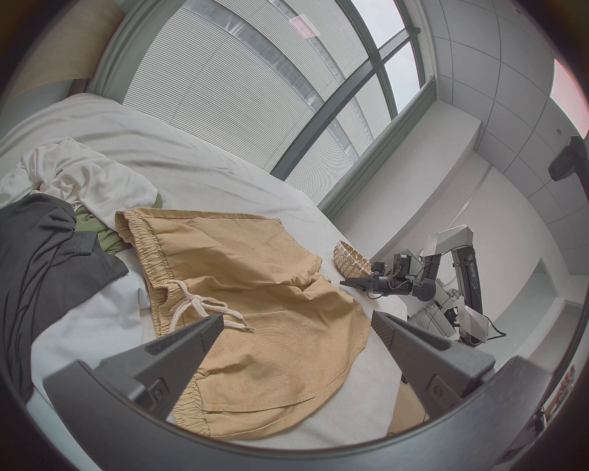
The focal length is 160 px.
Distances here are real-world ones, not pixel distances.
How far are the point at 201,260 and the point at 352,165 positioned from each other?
2.032 metres

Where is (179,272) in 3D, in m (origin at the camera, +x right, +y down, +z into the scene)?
(-0.143, 0.046, 0.169)

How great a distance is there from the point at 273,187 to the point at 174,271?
0.861 m

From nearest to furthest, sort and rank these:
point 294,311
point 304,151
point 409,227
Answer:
point 294,311
point 304,151
point 409,227

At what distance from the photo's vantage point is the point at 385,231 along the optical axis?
1.822 m

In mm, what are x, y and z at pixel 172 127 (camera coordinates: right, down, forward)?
(-678, -608, 646)

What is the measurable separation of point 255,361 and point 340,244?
1.746 feet

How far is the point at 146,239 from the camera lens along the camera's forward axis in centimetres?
15.5

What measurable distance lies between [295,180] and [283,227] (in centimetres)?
113.5

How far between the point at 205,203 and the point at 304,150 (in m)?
1.211

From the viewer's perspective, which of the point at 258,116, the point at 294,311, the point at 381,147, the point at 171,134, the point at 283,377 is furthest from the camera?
the point at 381,147

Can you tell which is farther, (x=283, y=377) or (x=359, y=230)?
(x=359, y=230)

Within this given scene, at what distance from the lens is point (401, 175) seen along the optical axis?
1.701 m

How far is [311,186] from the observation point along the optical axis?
5.665 ft

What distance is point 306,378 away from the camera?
19.3cm

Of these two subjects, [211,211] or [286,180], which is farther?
[286,180]

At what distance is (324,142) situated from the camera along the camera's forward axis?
4.558 ft

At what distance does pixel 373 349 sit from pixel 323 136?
1592 mm

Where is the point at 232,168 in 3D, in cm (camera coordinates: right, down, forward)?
(-31.0, -34.1, 74.0)

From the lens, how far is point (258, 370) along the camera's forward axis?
0.161m

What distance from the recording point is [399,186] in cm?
171.7

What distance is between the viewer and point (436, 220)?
5.873ft

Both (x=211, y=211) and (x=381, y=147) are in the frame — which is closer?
(x=211, y=211)
